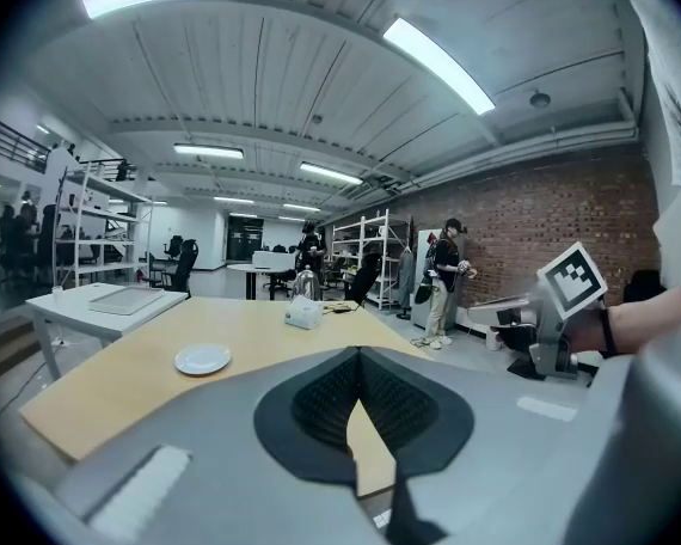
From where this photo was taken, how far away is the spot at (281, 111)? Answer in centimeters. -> 183 cm.
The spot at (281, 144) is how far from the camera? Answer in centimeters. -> 232 cm.
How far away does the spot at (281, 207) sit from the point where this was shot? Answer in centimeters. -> 526 cm.
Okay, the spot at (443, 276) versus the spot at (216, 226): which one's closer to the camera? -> The spot at (443, 276).
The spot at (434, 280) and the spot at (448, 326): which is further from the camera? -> The spot at (448, 326).
